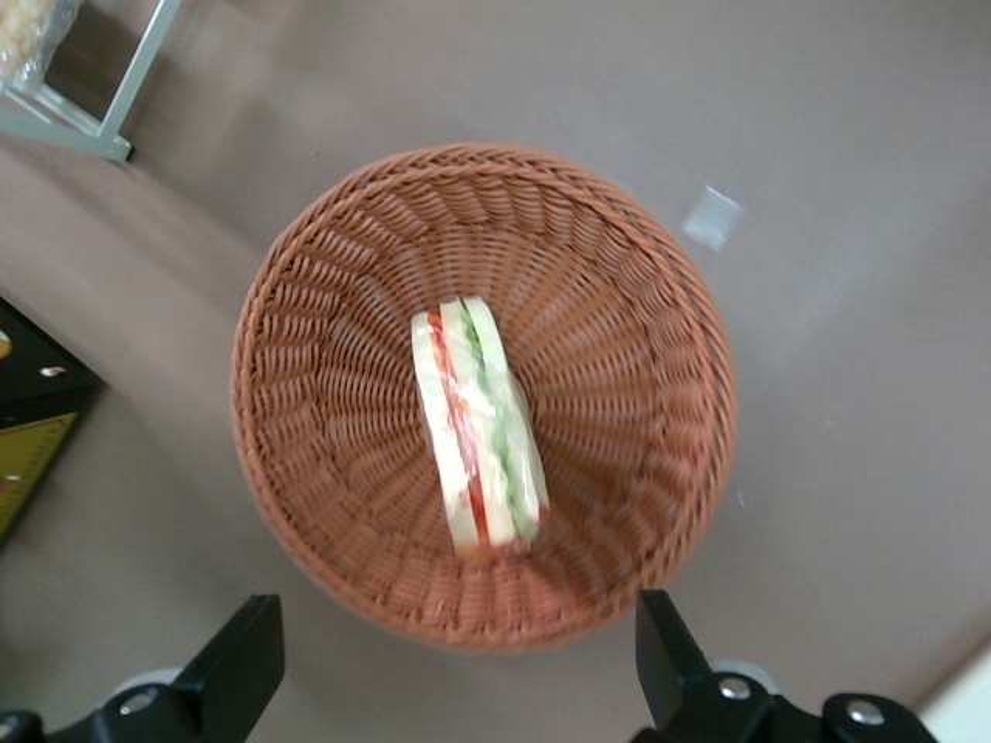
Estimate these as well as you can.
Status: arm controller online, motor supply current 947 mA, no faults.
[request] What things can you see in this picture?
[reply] I can see a wrapped sandwich in a round basket, two black gripper fingers, a black and yellow object at the left, part of a pale frame with a clear-wrapped item in the corner, and a small clear patch on the grey surface.
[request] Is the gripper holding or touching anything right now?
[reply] It isn't holding anything.
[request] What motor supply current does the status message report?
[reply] The reported motor supply current is 947 mA.
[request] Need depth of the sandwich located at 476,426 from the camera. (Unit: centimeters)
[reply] 30.6 cm
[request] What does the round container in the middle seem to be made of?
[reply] It seems to be made of woven wicker or a similar wicker-like material.
